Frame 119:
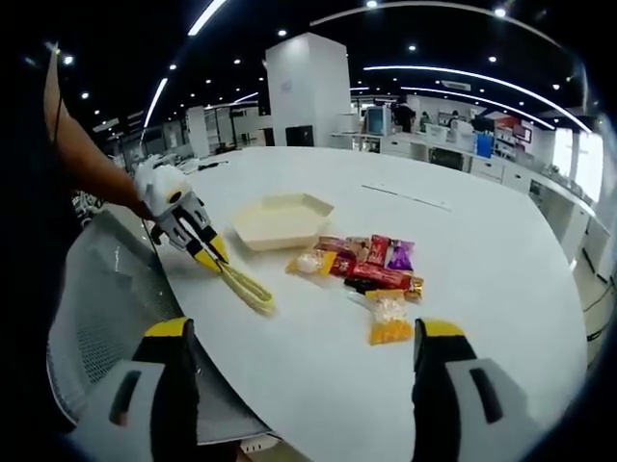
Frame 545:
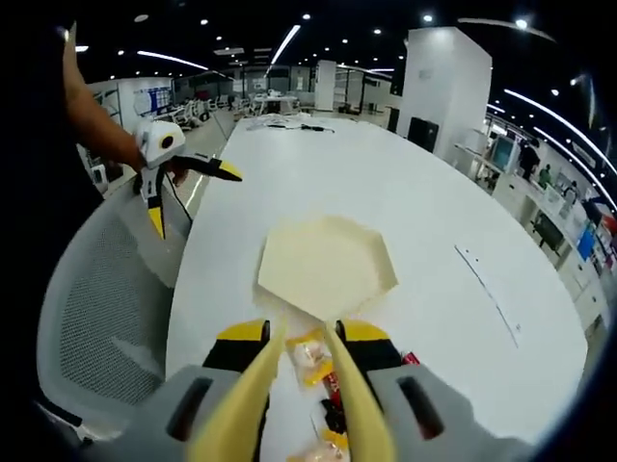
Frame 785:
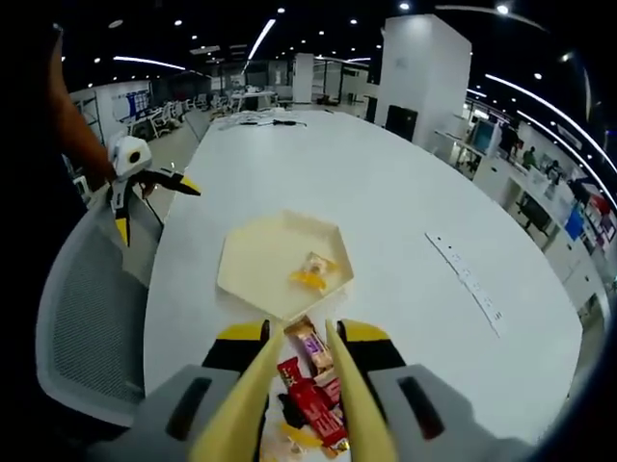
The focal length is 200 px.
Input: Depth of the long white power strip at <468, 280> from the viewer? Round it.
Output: roughly 31 centimetres
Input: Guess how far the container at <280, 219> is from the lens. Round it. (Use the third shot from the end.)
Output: roughly 45 centimetres
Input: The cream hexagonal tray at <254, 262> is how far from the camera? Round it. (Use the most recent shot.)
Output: roughly 33 centimetres
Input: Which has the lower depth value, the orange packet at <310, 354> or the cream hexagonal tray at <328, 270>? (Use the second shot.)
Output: the orange packet
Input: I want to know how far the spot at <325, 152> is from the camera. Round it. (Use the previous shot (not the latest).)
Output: roughly 78 centimetres
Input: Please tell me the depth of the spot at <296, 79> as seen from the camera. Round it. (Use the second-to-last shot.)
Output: roughly 512 centimetres
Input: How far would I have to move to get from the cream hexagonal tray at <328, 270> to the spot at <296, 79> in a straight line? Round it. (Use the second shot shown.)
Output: roughly 692 centimetres
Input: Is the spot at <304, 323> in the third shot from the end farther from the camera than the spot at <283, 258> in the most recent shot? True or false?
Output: false
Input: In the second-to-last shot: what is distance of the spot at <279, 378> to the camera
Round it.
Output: roughly 19 centimetres
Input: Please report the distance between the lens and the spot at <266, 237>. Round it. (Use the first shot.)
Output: roughly 39 centimetres
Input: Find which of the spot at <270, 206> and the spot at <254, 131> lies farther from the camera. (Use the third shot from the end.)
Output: the spot at <254, 131>
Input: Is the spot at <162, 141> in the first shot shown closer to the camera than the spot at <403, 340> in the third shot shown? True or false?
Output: false
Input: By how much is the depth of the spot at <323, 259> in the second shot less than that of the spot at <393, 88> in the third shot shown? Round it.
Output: 197 centimetres
